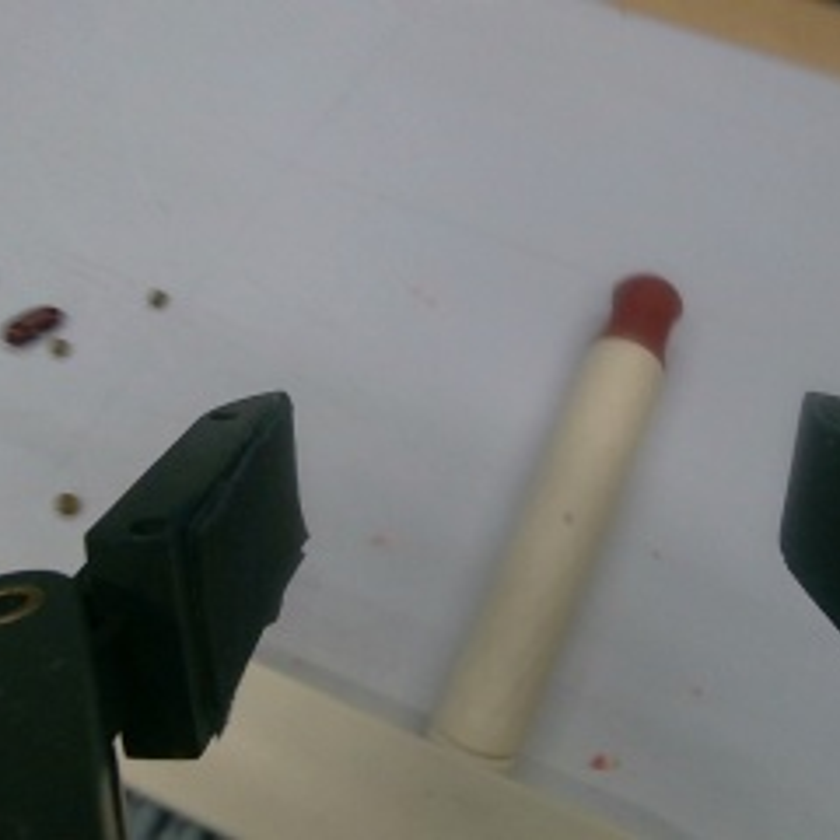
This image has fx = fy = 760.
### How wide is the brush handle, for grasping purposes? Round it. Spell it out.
two centimetres

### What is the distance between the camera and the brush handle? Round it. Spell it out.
eighteen centimetres

